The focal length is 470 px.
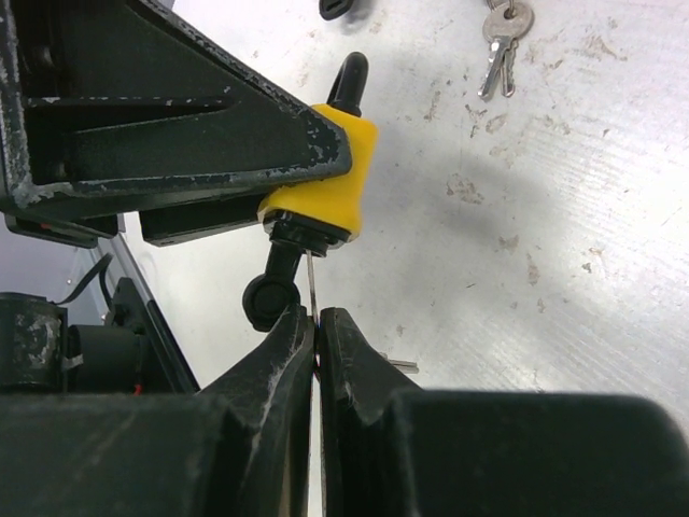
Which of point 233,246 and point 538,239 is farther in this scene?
point 233,246

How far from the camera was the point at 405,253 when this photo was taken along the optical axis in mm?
239

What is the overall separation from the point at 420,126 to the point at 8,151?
7.40 inches

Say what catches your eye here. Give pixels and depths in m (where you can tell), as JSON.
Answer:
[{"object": "yellow padlock", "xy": [336, 182], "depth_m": 0.135}, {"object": "thin silver key", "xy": [312, 289]}]

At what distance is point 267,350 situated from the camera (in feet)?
0.335

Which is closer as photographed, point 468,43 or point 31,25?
point 31,25

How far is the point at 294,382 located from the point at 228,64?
0.087m

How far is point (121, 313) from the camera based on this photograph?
47.3 cm

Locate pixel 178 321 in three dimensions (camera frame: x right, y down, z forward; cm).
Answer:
(-14.8, 5.6, 40.9)

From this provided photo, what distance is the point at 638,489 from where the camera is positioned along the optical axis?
31 millimetres

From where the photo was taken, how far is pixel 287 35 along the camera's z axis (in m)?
0.343

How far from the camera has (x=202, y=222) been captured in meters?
0.173

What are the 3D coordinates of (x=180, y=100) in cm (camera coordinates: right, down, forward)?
(-4.3, -4.1, 12.0)

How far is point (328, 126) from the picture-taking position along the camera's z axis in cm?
12.8

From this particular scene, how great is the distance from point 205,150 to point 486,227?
0.133 metres

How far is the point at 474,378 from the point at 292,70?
24.6cm

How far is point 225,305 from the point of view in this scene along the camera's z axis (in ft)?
1.165

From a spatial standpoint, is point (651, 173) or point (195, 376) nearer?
point (651, 173)
